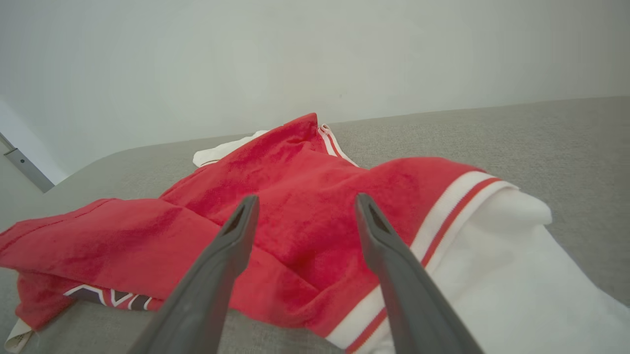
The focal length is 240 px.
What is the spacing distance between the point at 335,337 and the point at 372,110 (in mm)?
475

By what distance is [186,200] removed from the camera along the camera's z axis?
0.768ft

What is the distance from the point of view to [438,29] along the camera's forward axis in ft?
1.30

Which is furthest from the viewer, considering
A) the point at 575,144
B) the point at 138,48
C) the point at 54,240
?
the point at 138,48

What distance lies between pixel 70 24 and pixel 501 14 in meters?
0.91

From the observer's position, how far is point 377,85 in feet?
1.55

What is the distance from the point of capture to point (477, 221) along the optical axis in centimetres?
13.4

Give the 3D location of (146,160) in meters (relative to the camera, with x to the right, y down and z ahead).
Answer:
(-0.294, -0.062, 0.412)

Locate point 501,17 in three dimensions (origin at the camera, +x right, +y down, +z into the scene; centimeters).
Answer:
(29.9, -28.6, 36.5)

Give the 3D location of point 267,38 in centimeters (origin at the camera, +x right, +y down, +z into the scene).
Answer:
(-9.4, -31.1, 46.7)

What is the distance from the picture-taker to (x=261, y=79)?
517 mm

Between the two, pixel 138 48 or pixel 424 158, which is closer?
pixel 424 158

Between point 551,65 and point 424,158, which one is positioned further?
point 551,65

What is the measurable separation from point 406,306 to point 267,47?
0.54 m

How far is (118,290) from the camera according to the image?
17.9 centimetres

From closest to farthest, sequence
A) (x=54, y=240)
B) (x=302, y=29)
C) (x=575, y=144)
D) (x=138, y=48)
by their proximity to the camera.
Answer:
(x=54, y=240), (x=575, y=144), (x=302, y=29), (x=138, y=48)

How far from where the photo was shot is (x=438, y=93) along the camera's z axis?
1.491ft

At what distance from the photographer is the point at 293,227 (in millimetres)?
159

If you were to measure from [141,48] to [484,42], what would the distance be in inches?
27.76

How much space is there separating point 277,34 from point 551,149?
469mm

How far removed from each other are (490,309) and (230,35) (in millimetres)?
588

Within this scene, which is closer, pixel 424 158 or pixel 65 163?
pixel 424 158

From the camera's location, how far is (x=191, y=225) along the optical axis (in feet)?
0.67
